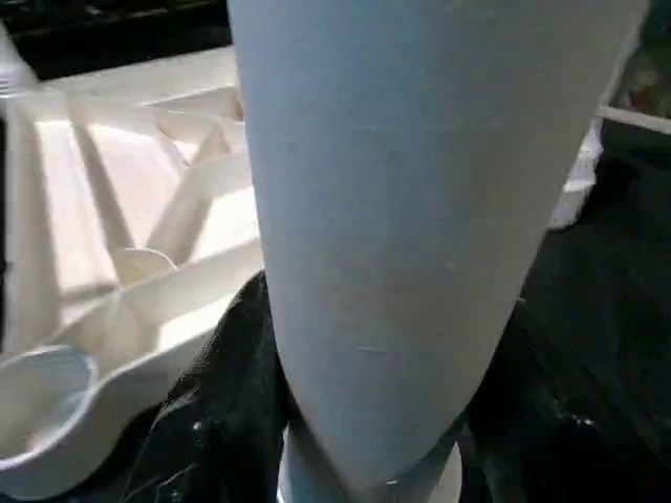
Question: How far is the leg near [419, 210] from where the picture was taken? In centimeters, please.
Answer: 4.6

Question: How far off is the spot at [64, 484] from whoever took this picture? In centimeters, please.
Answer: 18.7

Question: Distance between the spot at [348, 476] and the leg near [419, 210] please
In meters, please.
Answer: 0.059

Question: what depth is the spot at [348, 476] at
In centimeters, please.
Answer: 7.9

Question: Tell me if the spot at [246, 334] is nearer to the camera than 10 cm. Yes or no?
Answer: yes

